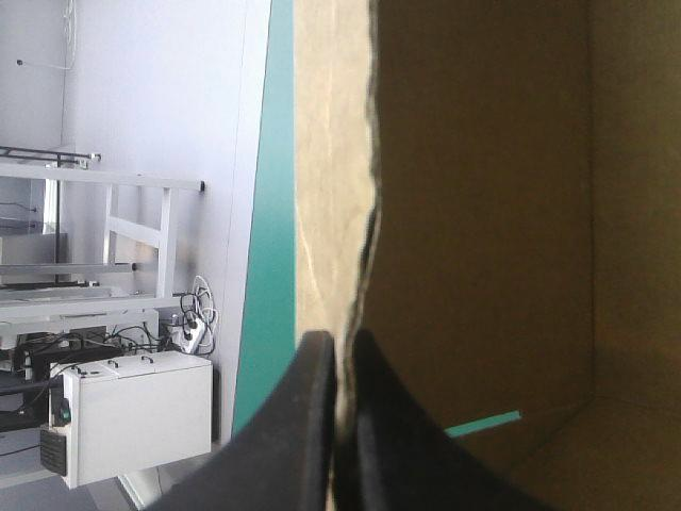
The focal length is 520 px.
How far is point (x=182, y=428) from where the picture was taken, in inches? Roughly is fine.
It's 96 inches away.

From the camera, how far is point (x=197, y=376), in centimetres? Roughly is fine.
About 244 centimetres.

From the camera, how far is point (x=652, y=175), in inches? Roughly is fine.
I'd estimate 10 inches.

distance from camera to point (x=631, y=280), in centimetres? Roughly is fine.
25 centimetres or so.

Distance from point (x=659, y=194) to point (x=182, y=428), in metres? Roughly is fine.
Looks like 2.53 metres.

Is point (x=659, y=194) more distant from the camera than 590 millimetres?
no

